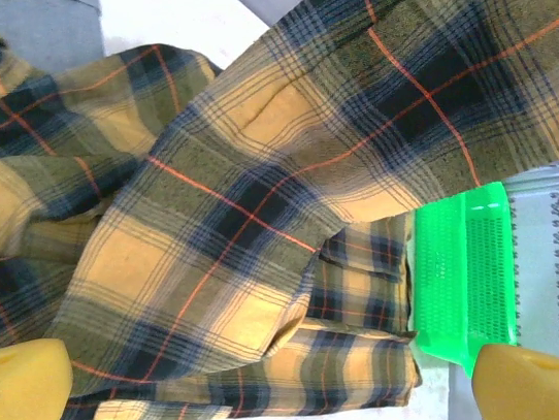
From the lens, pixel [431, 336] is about twenty-six inches away.
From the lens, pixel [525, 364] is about three inches away.
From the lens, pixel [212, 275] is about eleven inches away.
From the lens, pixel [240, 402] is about fifteen inches away.
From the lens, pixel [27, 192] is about ten inches away.
